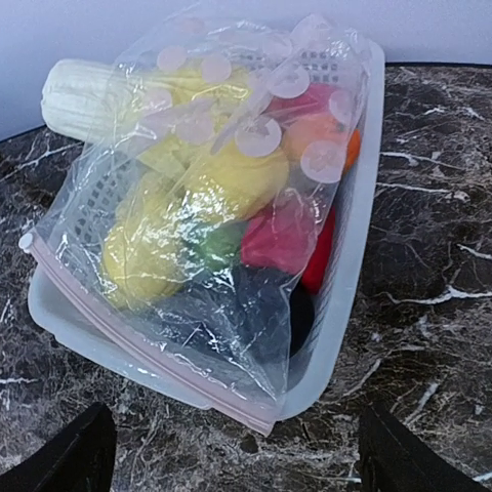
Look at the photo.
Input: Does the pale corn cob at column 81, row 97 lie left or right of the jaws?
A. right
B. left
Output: B
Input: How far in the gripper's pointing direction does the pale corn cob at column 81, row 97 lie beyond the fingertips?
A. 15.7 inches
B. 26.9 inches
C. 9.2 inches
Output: C
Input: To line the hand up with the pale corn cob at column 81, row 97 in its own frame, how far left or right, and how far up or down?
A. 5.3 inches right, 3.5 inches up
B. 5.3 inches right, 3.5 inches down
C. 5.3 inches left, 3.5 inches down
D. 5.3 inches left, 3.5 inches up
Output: D
